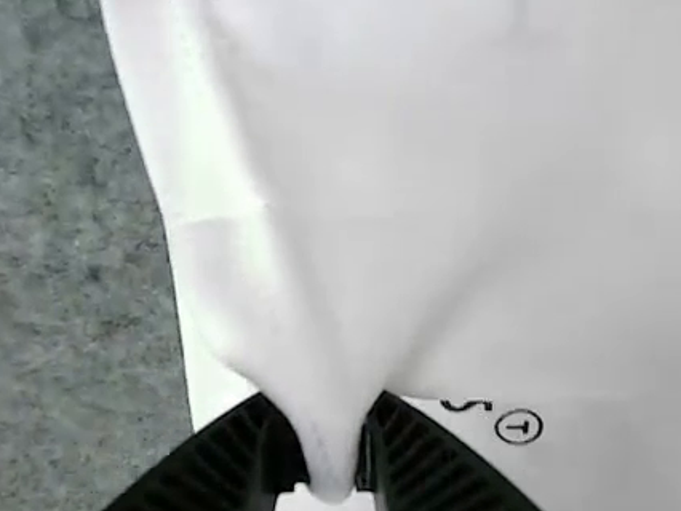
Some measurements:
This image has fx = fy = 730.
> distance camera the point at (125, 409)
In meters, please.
roughly 0.193 m
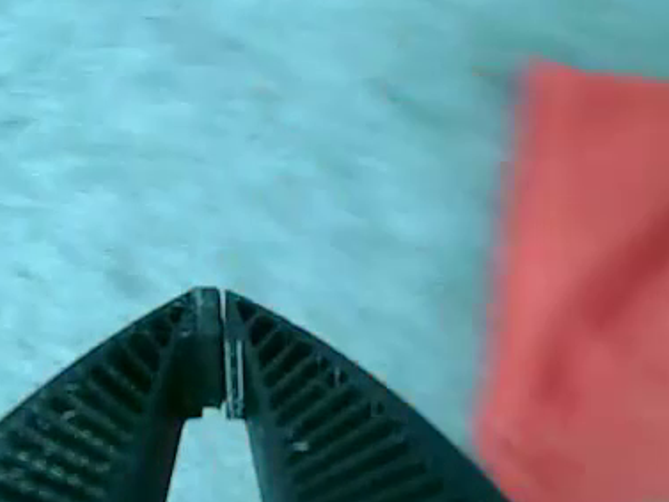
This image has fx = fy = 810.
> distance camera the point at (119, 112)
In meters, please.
roughly 0.230 m
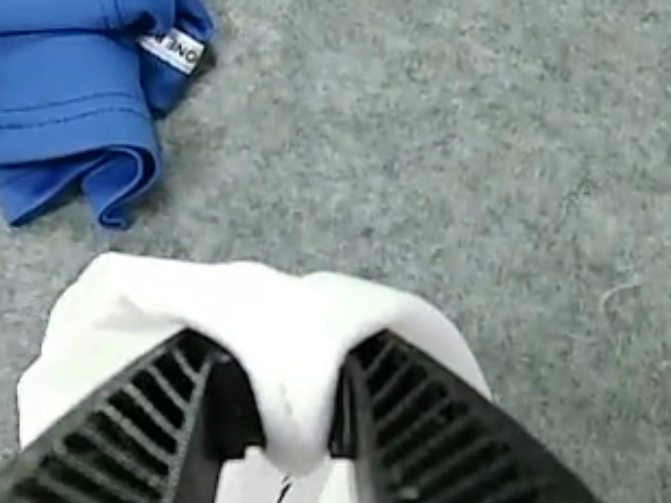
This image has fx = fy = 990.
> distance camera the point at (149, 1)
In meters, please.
roughly 0.322 m
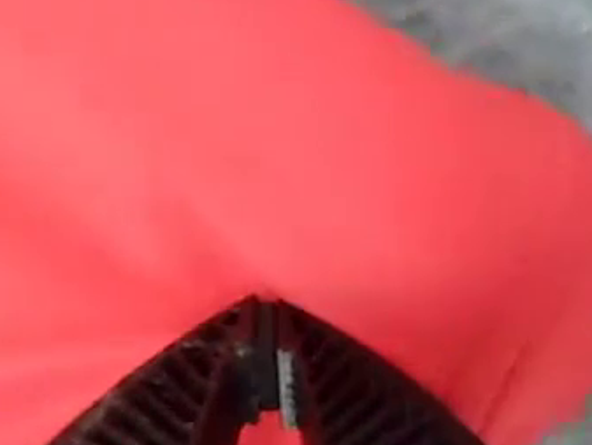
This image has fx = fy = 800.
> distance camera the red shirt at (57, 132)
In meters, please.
roughly 0.112 m
